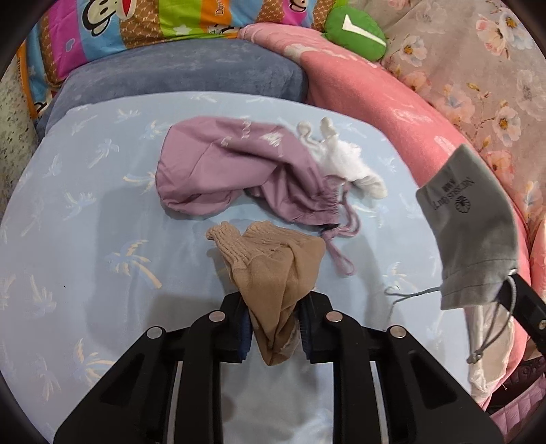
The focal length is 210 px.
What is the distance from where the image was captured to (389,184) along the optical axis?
272 mm

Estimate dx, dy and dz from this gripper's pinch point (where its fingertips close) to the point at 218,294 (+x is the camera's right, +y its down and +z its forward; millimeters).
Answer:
(-43, 17, 14)

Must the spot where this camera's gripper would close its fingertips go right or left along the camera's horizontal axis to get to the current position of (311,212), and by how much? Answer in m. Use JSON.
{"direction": "right", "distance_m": 0.031}

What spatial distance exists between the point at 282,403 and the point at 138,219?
18.9cm

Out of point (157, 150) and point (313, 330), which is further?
point (157, 150)

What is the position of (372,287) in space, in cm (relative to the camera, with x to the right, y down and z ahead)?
(9.0, 6.1, 18.0)

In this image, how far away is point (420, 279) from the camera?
0.660ft

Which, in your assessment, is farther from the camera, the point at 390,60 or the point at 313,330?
the point at 390,60

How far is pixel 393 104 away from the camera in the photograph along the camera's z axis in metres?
0.375

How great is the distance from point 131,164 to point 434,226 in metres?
0.281

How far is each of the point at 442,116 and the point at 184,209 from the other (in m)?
1.045

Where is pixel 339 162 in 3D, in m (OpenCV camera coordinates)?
(0.065, -0.065, 0.210)

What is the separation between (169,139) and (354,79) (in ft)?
1.592

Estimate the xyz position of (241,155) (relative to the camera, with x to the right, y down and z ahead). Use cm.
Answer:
(-2.9, -5.5, 16.1)

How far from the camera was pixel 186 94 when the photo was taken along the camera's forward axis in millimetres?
264

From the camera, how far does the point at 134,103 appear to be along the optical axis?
0.233 metres

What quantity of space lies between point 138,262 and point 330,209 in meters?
0.169

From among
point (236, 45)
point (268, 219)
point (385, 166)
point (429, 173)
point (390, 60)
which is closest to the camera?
point (268, 219)

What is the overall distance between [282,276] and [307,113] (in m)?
0.305

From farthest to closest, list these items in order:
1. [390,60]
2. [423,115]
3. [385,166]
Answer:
[390,60], [423,115], [385,166]

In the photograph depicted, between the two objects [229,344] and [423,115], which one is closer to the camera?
[229,344]

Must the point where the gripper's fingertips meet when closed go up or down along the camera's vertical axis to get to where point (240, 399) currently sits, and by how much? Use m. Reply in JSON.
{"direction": "down", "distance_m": 0.089}

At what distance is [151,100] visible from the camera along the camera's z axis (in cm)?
24.2

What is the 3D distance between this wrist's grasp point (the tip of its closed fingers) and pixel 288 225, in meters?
0.067

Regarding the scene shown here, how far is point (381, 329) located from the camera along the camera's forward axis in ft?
0.524

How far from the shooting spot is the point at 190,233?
16.2 cm

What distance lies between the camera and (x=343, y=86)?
424 mm
